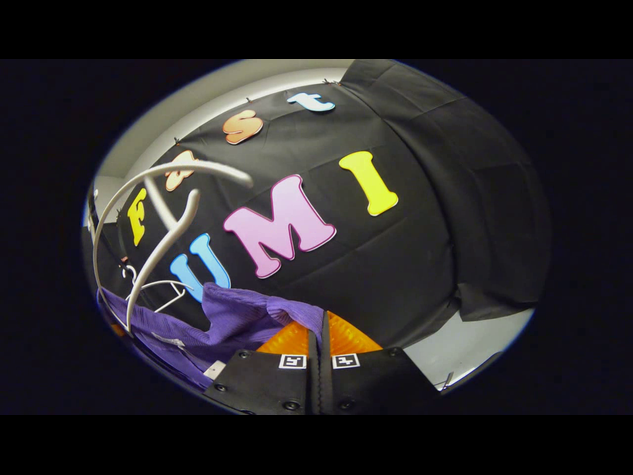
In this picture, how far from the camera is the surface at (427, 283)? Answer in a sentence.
The range from the camera to the surface at (427, 283) is 65.3 centimetres.
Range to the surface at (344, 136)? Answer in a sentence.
From where the picture was taken, the surface at (344, 136) is about 54.2 centimetres away.
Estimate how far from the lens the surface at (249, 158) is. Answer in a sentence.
The estimated depth of the surface at (249, 158) from the camera is 51.7 centimetres.
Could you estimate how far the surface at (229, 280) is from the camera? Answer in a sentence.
Along the camera's viewing axis, the surface at (229, 280) is 53.8 centimetres out.
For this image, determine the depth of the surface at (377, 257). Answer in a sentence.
The distance between the lens and the surface at (377, 257) is 59.2 centimetres.
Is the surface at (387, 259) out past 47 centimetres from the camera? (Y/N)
Y.
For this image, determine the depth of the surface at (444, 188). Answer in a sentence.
The surface at (444, 188) sits 55.1 centimetres from the camera.
